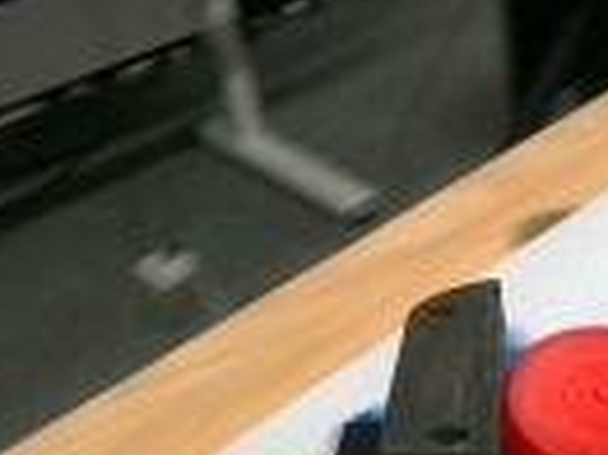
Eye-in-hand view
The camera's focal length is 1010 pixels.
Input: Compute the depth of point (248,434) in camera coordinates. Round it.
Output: about 42 centimetres
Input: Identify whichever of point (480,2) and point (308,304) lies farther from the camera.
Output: point (480,2)
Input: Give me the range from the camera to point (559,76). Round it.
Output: about 163 centimetres
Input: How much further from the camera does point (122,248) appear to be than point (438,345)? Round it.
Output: about 170 centimetres
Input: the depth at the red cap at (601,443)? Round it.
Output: about 8 centimetres
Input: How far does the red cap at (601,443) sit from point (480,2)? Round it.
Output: about 251 centimetres
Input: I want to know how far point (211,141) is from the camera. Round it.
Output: about 203 centimetres
